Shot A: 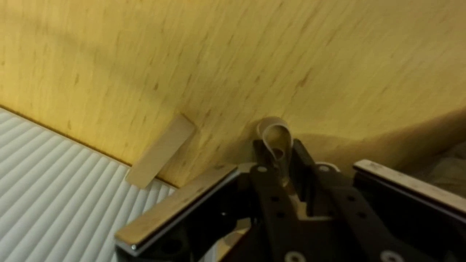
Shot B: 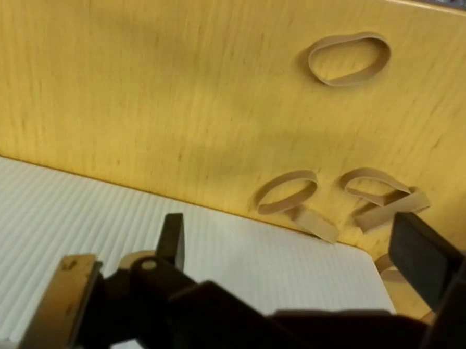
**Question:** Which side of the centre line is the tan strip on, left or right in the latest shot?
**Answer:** right

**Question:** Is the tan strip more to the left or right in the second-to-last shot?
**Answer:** left

